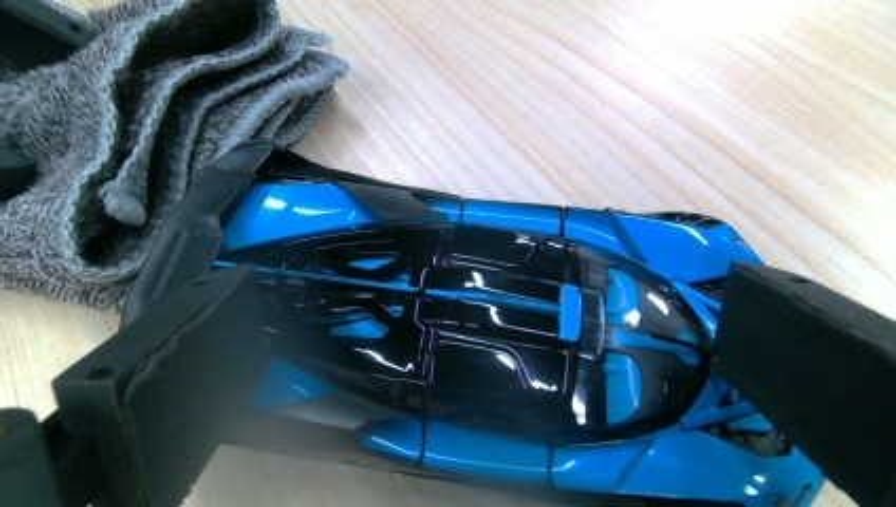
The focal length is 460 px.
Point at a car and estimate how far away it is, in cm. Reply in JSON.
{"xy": [489, 328], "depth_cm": 8.8}
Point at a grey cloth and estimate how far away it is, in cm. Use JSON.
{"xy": [195, 79], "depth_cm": 13.6}
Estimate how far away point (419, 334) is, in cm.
9.0
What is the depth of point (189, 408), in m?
0.061
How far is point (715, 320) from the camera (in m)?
0.100
